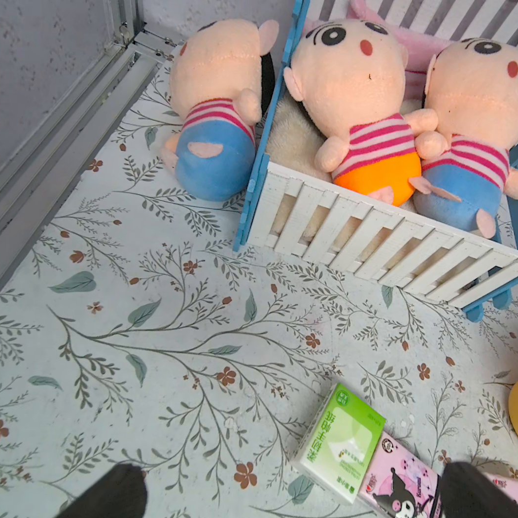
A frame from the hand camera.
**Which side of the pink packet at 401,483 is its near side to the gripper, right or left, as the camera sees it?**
left

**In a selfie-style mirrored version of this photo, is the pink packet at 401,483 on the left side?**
yes

